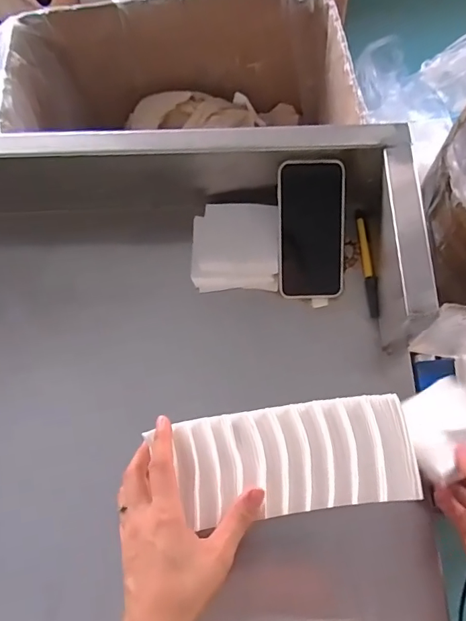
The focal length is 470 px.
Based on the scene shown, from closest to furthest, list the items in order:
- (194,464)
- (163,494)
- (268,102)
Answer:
(163,494) → (194,464) → (268,102)

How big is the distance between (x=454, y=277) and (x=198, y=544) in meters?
0.878

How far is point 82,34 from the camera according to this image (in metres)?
0.895

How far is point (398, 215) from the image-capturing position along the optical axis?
1.591ft

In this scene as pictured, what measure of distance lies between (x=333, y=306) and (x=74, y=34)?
2.341 ft

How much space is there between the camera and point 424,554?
491mm

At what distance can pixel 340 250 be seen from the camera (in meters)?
0.548

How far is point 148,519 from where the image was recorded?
1.194 ft

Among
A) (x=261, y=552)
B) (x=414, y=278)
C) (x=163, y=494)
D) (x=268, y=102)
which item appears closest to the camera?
(x=163, y=494)

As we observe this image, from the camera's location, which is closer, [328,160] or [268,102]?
[328,160]

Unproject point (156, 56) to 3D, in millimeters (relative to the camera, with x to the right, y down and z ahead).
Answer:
(-146, -489, 954)

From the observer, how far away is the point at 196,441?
0.416m

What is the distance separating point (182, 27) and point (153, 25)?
56 millimetres

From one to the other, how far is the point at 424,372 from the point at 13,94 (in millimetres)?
771

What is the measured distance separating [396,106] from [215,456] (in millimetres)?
1562

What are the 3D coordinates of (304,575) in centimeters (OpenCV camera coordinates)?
(8.0, 29.5, 50.3)

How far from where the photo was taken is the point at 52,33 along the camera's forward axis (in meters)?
0.878

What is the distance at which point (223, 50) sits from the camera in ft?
3.189

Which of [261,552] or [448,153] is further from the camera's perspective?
[448,153]

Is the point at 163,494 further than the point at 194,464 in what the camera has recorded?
No

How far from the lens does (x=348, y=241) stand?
0.586 meters

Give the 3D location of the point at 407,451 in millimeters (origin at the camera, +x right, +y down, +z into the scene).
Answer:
(156, 126, 406)

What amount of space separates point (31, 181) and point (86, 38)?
0.460 metres
